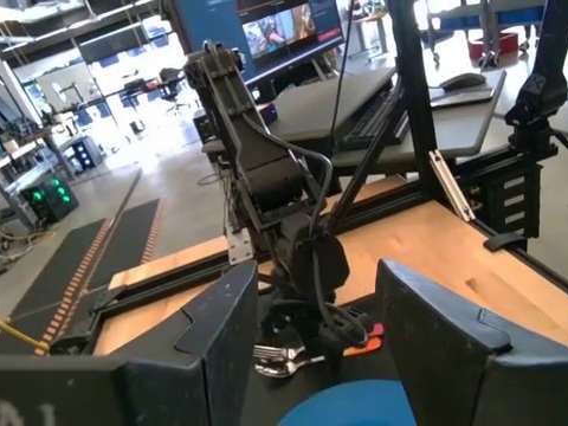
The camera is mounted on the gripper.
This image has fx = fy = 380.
Of the surface at (122, 153) and the surface at (380, 136), the camera is farther from the surface at (122, 153).
The estimated distance from the surface at (103, 215) to the surface at (213, 193) is 1.349m.
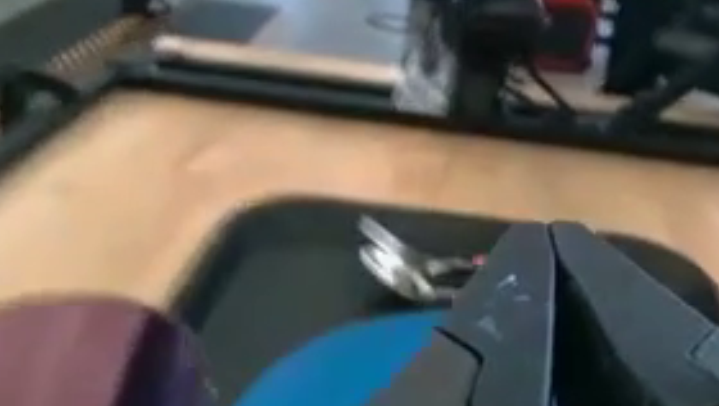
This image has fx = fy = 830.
Of the surface at (525, 60) and the surface at (111, 319), the camera is farther from the surface at (525, 60).
The estimated distance from the surface at (19, 332) to the surface at (435, 147) is 0.562m.
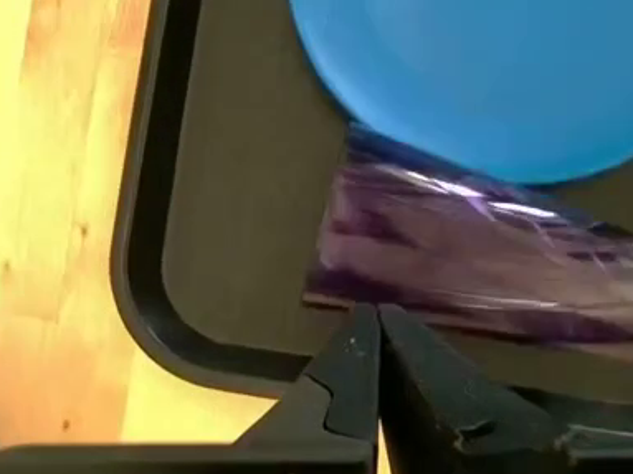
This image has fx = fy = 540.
The estimated distance from the surface at (38, 167) to the surface at (529, 86) is 0.286m.
